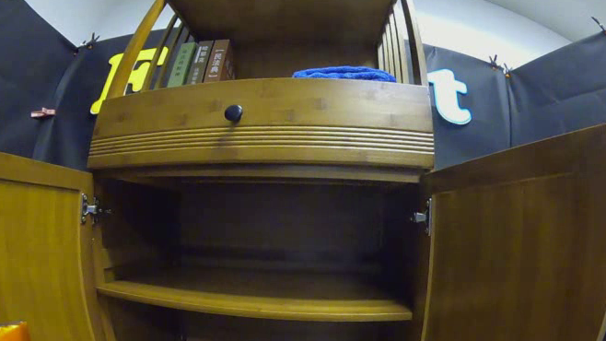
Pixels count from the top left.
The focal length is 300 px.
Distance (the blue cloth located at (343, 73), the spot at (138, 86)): 75 centimeters
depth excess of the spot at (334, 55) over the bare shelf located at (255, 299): 45 centimeters
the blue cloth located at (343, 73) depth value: 54 centimeters
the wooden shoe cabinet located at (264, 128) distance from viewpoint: 41 centimeters
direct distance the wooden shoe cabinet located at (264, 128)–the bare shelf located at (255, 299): 30 centimeters
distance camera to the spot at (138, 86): 89 centimeters
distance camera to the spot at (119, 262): 46 centimeters
